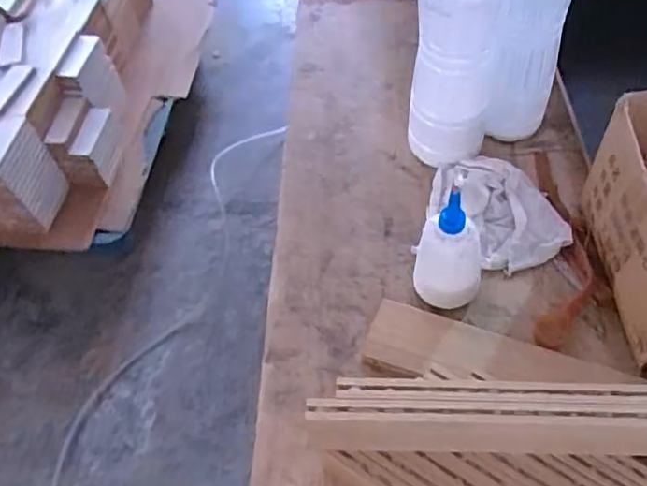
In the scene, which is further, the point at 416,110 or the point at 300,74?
the point at 300,74

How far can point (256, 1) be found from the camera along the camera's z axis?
248.8 cm

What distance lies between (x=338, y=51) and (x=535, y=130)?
29.5 centimetres

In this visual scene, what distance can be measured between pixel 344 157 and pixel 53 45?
1218 millimetres

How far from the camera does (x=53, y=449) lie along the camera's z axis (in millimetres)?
1415

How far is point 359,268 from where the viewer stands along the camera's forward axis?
66.2cm

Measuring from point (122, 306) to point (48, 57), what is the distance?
61.1 centimetres

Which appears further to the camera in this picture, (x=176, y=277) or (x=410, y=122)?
(x=176, y=277)

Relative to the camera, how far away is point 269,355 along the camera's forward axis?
2.010ft

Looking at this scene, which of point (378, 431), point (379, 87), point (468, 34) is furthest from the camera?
point (379, 87)

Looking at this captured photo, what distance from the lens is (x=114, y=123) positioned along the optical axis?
1635 millimetres

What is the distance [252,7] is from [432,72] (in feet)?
6.760

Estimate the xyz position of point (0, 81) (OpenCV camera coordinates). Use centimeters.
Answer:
(-72.4, -36.7, 157.7)

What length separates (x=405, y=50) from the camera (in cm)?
87.1

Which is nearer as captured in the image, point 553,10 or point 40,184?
point 553,10

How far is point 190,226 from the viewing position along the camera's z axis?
173.9 cm

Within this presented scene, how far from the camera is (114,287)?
1.627 m

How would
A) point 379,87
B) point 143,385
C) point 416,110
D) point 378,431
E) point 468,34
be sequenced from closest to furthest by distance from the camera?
1. point 378,431
2. point 468,34
3. point 416,110
4. point 379,87
5. point 143,385

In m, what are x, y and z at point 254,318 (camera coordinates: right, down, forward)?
(-0.152, 0.183, 1.531)

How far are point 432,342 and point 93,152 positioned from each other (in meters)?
1.201

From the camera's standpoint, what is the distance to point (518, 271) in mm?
653

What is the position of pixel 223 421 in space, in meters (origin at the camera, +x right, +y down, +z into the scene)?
(-0.208, 0.395, 1.409)

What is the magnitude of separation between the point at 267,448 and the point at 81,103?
1263 mm
